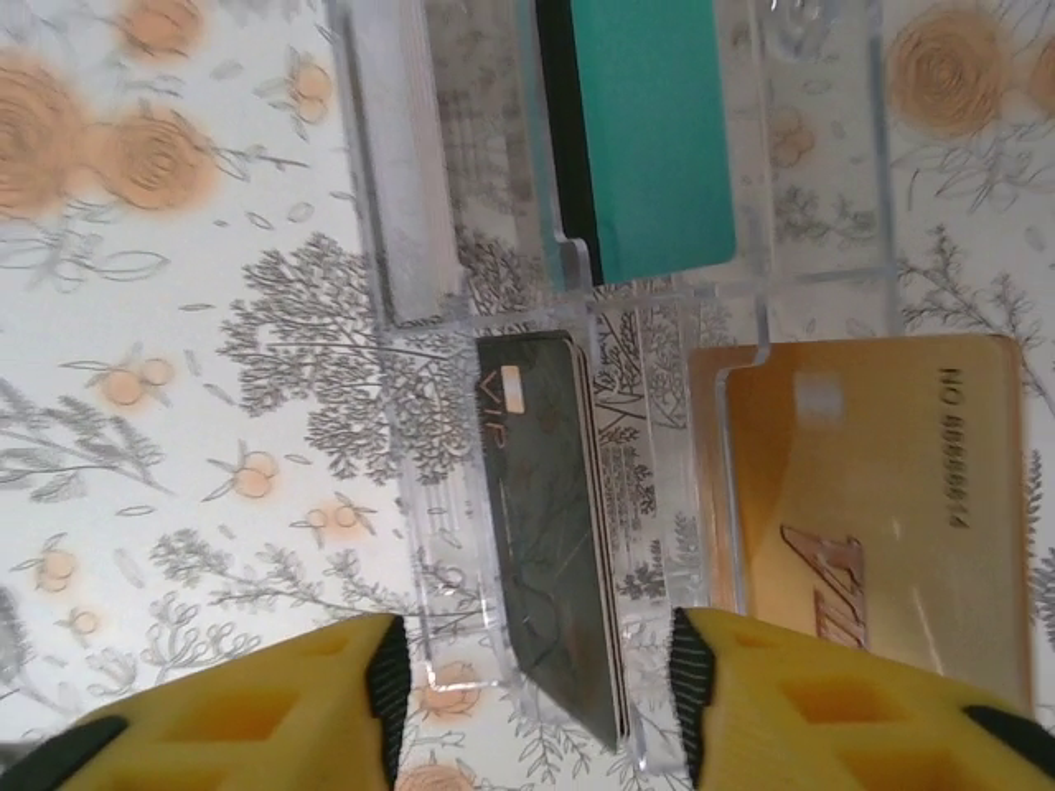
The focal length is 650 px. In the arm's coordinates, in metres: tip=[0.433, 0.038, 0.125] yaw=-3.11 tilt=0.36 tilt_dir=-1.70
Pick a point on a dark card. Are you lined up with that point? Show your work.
Dark card: pixel (553, 511)
Spot straight below the gripper: (522, 529)
Gap right in the picture: about 0.006 m
Gap up in the picture: about 0.006 m
Picture right, in the arm's axes = (cos(yaw), sin(yaw)) = (cos(-3.11), sin(-3.11)) = (-1.000, -0.032)
Picture up, in the arm's axes = (-sin(yaw), cos(yaw)) = (0.032, -1.000)
Move = gap right * picture right + gap up * picture up = 0.006 * (-1.000, -0.032) + 0.006 * (0.032, -1.000) = (-0.006, -0.006) m
Goal = tip + move = (0.433, 0.038) + (-0.006, -0.006) = (0.427, 0.032) m
Distance to move = sqrt((-0.006)^2 + (-0.006)^2) = 0.008 m
Lined up (within 0.02 m)? 0.008 < 0.02, so yes
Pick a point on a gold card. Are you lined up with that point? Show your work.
Gold card: pixel (872, 511)
Spot straight below the gripper: (522, 529)
Gap right in the picture: about 0.058 m
Gap up in the picture: about 0.013 m
Picture right, in the arm's axes = (cos(yaw), sin(yaw)) = (cos(-3.11), sin(-3.11)) = (-1.000, -0.032)
Picture up, in the arm's axes = (-sin(yaw), cos(yaw)) = (0.032, -1.000)
Move = gap right * picture right + gap up * picture up = 0.058 * (-1.000, -0.032) + 0.013 * (0.032, -1.000) = (-0.058, -0.015) m
Goal = tip + move = (0.433, 0.038) + (-0.058, -0.015) = (0.375, 0.023) m
Distance to move = sqrt((-0.058)^2 + (-0.015)^2) = 0.060 m
Lined up (within 0.02 m)? 0.060 >= 0.02, so no
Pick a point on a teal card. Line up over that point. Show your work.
Teal card: pixel (651, 132)
Spot straight below the gripper: (522, 529)
Gap right in the picture: about 0.026 m
Gap up in the picture: about 0.082 m
Picture right, in the arm's axes = (cos(yaw), sin(yaw)) = (cos(-3.11), sin(-3.11)) = (-1.000, -0.032)
Picture up, in the arm's axes = (-sin(yaw), cos(yaw)) = (0.032, -1.000)
Move = gap right * picture right + gap up * picture up = 0.026 * (-1.000, -0.032) + 0.082 * (0.032, -1.000) = (-0.023, -0.083) m
Goal = tip + move = (0.433, 0.038) + (-0.023, -0.083) = (0.410, -0.045) m
Distance to move = sqrt((-0.023)^2 + (-0.083)^2) = 0.086 m
Already lined up (within 0.02 m)? 0.086 >= 0.02, so no
